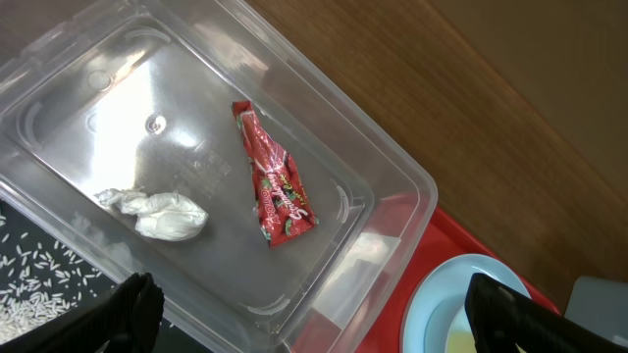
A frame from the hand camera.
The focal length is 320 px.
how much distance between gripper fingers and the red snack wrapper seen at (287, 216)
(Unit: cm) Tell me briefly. Close to 20.2 centimeters.
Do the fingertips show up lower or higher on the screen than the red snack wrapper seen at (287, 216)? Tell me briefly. In the 2D image, the fingertips appear lower than the red snack wrapper seen at (287, 216).
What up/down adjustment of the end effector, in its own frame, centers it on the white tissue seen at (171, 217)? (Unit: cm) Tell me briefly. Move the gripper 6.4 centimeters down.
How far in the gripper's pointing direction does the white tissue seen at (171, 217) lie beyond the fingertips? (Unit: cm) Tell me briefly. Still 13.6 centimeters.
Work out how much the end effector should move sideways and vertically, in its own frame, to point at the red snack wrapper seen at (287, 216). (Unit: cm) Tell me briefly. Go 2.6 centimeters left and 9.0 centimeters down.
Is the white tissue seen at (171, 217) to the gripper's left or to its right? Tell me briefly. Pretty sure it's left.
